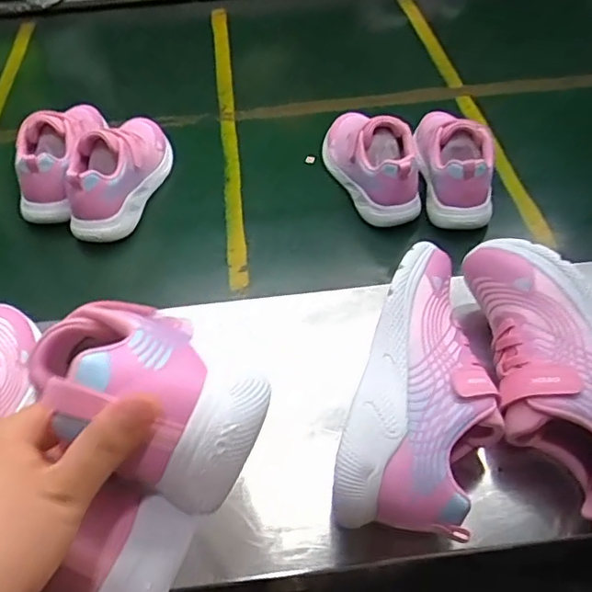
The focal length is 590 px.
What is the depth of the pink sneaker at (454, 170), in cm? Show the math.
Edge pixels: (446, 112), (446, 229)
Real span across the view ~ 14.2 cm
Span in pixels = 229 - 112 = 117 px
Distance = focal length * real span / span in pixels = 590 * 14.2 / 117 = 71.6 cm
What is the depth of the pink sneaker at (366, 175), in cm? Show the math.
Edge pixels: (377, 115), (377, 227)
Real span across the view ~ 13.7 cm
Span in pixels = 227 - 115 = 112 px
Distance = focal length * real span / span in pixels = 590 * 13.7 / 112 = 72.2 cm
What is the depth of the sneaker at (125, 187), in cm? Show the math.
Edge pixels: (120, 125), (120, 240)
Real span across the view ~ 14.1 cm
Span in pixels = 240 - 125 = 115 px
Distance = focal length * real span / span in pixels = 590 * 14.1 / 115 = 72.3 cm
